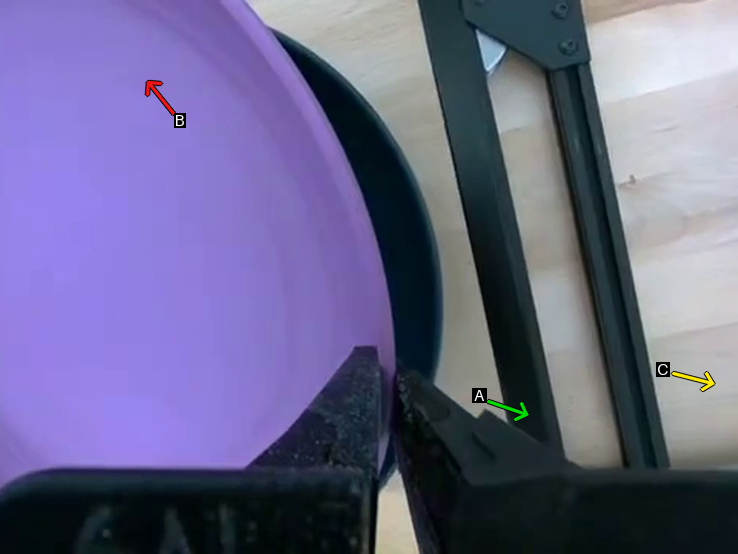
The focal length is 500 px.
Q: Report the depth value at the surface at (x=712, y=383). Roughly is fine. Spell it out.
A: Twenty-nine centimetres
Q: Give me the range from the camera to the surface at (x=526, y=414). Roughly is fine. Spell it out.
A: Thirty-one centimetres
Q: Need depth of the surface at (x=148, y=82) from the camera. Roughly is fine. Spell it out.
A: Twelve centimetres
